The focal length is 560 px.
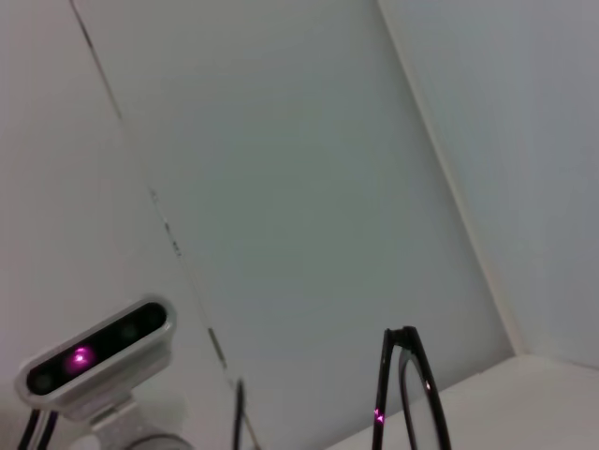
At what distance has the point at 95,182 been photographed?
0.664 m

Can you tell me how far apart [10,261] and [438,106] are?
547 millimetres

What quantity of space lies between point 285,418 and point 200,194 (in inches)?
11.94

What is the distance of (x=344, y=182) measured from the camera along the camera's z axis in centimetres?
74.1

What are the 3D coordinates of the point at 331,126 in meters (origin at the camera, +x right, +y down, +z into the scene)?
(0.034, -0.131, 0.735)

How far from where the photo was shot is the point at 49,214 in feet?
2.144

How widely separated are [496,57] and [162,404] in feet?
1.793

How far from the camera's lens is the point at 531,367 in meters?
0.763

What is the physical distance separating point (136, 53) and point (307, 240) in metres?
0.305

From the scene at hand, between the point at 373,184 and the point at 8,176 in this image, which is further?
the point at 373,184

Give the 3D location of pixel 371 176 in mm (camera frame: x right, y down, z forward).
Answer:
(86, -67, 750)

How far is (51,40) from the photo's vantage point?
25.70 inches

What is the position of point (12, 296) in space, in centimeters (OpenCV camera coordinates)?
(-33.1, 7.9, 64.6)

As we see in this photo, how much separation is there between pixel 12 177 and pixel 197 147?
0.679 feet

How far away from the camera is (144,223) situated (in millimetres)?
678

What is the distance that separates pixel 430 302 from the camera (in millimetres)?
776

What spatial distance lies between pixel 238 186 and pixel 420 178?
9.78 inches

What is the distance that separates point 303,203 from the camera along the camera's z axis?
0.727 meters

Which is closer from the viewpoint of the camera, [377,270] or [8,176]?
[8,176]

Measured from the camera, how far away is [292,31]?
0.722 metres
